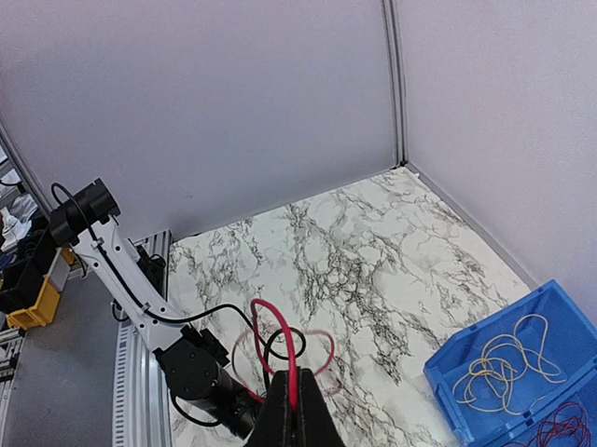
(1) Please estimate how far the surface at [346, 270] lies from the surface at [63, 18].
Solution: Roughly 845 mm
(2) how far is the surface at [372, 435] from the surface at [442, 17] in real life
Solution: Roughly 765 mm
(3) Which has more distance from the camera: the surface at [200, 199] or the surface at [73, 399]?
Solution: The surface at [200, 199]
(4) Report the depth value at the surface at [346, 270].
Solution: Roughly 646 mm
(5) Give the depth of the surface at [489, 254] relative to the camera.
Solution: Roughly 585 mm
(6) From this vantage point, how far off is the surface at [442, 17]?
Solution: Roughly 517 mm
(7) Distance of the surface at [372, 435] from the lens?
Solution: Roughly 387 mm
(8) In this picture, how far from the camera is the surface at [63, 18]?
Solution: Roughly 492 mm
